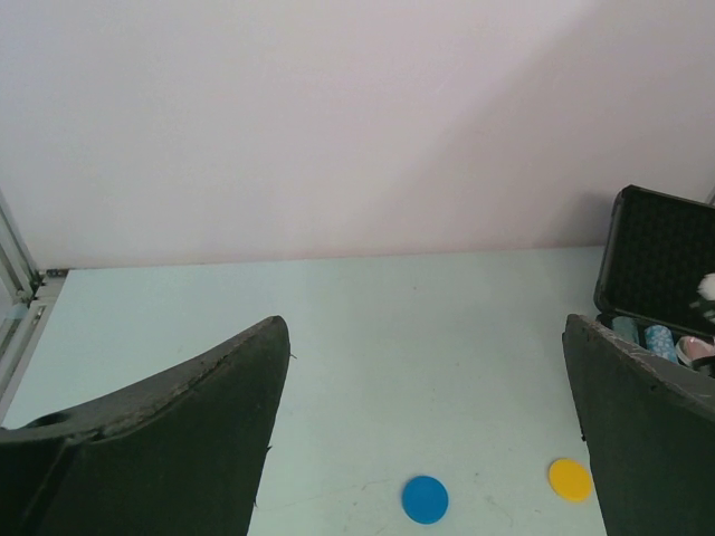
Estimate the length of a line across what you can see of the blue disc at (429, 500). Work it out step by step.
Real span ~ 4.9 cm
Opposite edges: (402, 500), (448, 500)
Apparent span = 448 - 402 = 46 px
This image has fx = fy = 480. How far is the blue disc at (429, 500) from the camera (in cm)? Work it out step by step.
Distance = focal length * real span / apparent span = 480 * 4.9 / 46 = 51.1 cm
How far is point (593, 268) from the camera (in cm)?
89.0
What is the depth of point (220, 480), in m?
0.10
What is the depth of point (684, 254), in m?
0.73
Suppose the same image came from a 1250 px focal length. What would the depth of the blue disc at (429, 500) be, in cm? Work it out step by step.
Distance = focal length * real span / apparent span = 1250 * 4.9 / 46 = 133.2 cm
